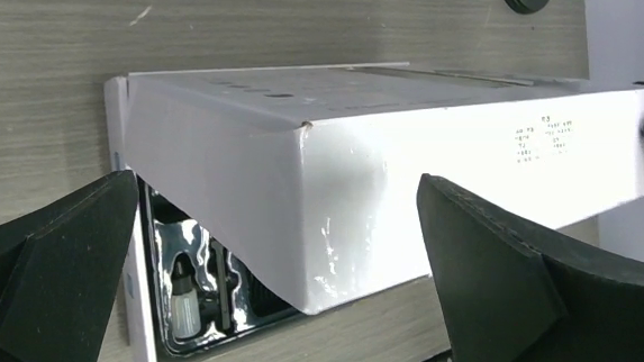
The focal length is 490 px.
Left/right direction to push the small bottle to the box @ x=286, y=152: right.
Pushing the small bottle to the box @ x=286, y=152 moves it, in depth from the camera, closer
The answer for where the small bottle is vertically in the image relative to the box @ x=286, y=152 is down.
